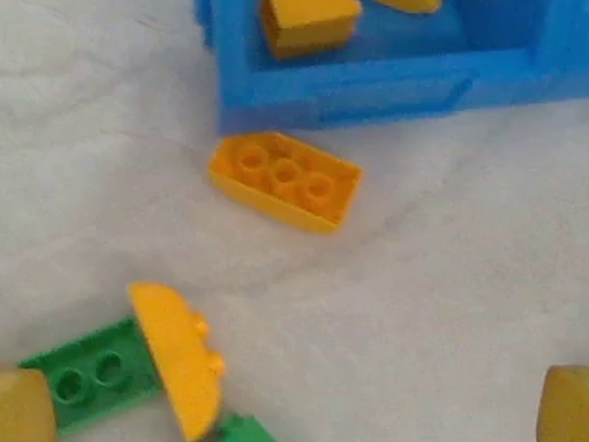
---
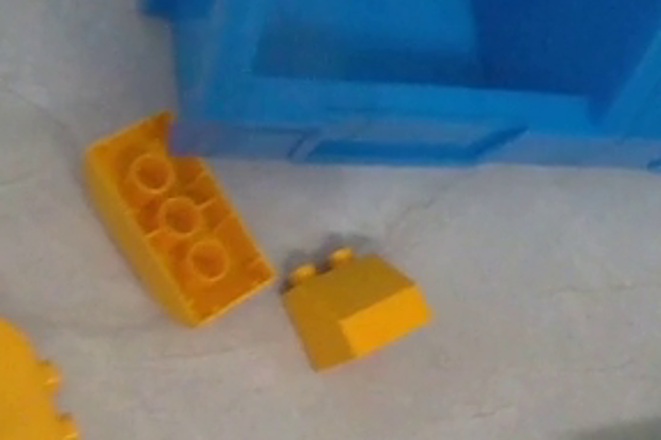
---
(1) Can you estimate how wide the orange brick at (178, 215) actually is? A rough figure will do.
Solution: 36 millimetres.
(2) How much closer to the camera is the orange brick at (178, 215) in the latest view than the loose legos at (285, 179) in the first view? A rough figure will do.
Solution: 53 millimetres.
